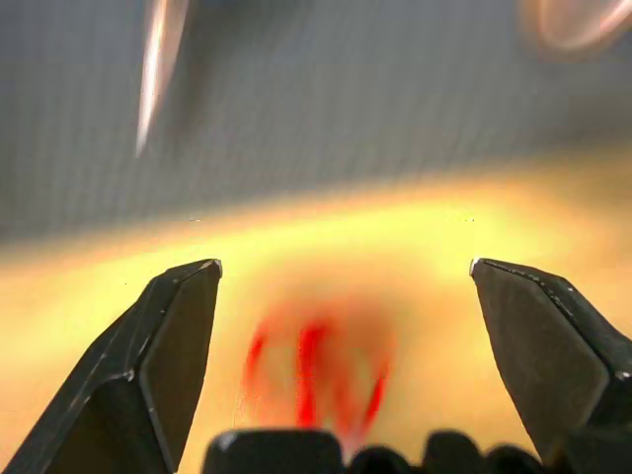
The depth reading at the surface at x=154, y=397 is 6.5 centimeters.
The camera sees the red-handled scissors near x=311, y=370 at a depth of 25.0 centimeters.
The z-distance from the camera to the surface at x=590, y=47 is 31.0 centimeters.
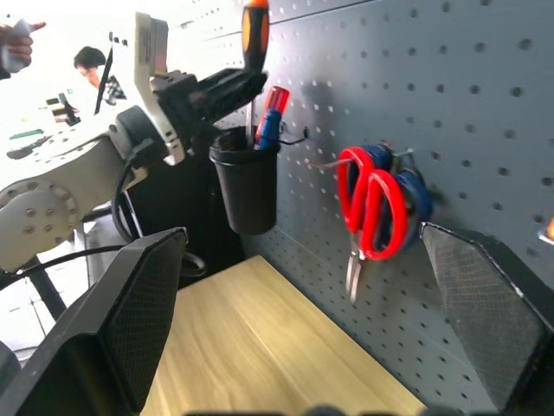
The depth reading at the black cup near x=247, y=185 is 36.7 centimeters.
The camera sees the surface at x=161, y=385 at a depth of 42.3 centimeters.
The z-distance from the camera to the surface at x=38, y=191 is 23.3 centimeters.
